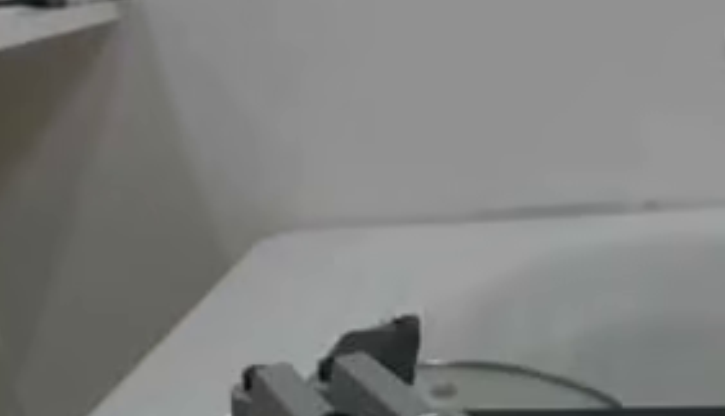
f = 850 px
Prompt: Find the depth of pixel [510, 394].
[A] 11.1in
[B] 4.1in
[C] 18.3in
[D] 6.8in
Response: [C] 18.3in

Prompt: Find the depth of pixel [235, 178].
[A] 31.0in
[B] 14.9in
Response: [A] 31.0in

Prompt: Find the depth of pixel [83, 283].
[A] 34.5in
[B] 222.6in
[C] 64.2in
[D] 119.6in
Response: [A] 34.5in

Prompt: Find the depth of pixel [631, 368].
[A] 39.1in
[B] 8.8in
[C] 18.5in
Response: [C] 18.5in

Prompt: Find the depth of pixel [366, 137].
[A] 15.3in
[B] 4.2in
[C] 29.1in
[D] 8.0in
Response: [C] 29.1in

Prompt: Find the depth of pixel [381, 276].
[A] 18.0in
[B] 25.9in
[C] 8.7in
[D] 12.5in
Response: [B] 25.9in

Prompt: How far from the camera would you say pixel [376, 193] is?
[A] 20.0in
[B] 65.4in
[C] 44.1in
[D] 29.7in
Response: [D] 29.7in

